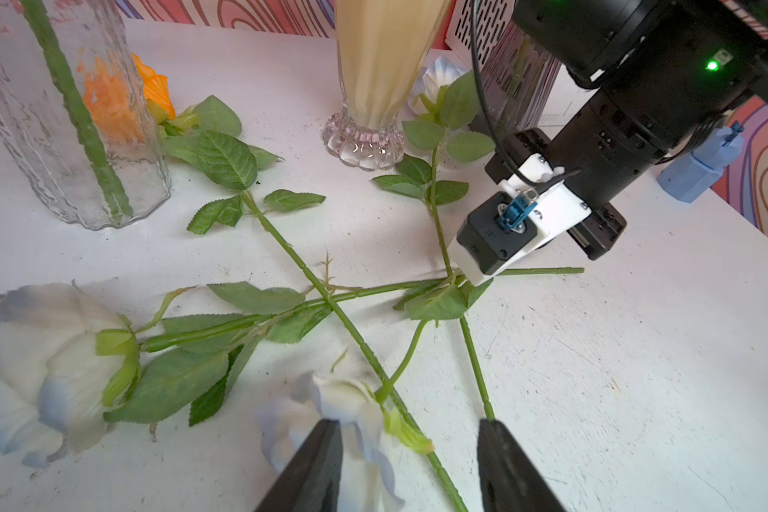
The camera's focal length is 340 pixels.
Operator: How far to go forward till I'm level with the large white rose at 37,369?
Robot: 4.1 centimeters.
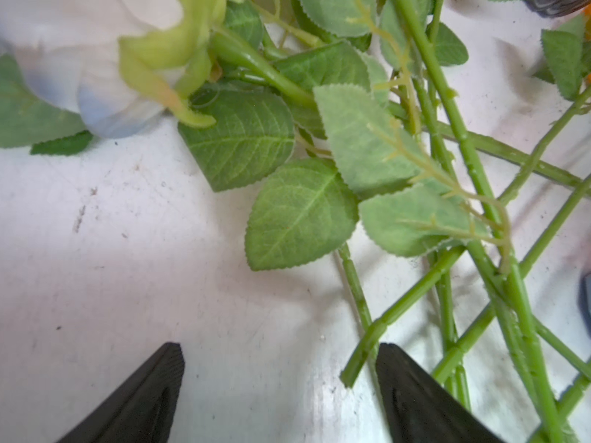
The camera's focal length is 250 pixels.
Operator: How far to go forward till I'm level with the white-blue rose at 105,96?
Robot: 1.6 centimeters.
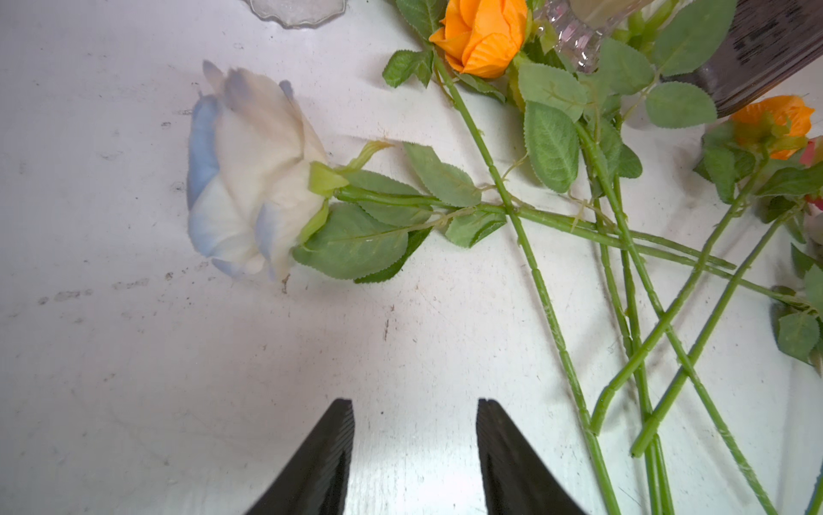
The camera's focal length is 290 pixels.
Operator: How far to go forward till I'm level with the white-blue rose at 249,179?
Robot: 3.3 centimeters.
